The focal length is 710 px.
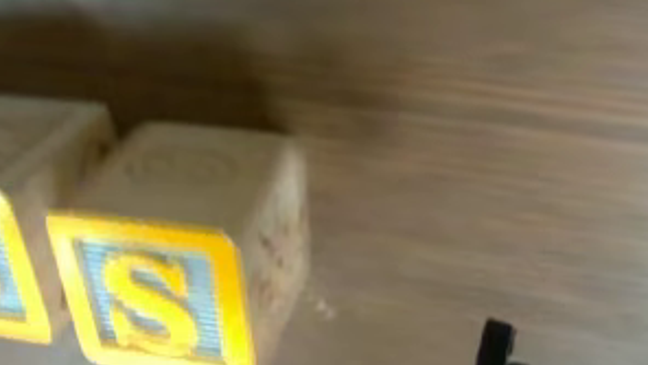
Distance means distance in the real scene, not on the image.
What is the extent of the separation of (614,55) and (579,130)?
0.01 metres

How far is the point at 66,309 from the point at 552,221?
0.277 ft

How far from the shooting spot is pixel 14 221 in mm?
111

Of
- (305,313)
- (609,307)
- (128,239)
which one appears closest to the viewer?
(128,239)

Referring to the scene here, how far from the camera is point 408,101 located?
4.60 inches

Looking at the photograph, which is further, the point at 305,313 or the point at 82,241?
the point at 305,313

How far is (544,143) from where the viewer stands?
0.376 feet

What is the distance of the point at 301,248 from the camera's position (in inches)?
5.22

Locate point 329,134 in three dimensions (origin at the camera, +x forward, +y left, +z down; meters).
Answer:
(0.124, -0.001, -0.008)

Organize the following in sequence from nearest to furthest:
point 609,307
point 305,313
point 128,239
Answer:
1. point 128,239
2. point 609,307
3. point 305,313

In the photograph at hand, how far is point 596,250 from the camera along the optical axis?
0.12m

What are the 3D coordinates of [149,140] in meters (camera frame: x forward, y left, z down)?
(0.126, 0.030, -0.007)

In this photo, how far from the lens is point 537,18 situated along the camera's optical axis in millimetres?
104

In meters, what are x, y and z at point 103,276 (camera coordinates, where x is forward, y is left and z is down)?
(0.112, 0.033, 0.014)

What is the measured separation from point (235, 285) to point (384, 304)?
0.143 ft

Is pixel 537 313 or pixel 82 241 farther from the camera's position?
pixel 537 313

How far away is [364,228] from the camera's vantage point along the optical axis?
0.436ft

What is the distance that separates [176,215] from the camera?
0.350 ft

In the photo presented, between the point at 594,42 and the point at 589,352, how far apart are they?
0.06 meters

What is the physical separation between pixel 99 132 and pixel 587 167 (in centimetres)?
8.6

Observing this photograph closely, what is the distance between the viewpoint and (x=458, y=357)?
144 millimetres

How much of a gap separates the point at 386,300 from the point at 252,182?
0.04 meters
